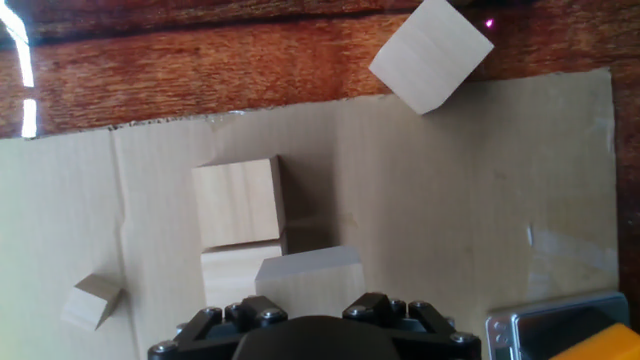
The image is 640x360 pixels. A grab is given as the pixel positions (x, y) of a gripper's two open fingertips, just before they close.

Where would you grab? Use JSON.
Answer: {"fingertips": [[68, 286], [125, 312]]}

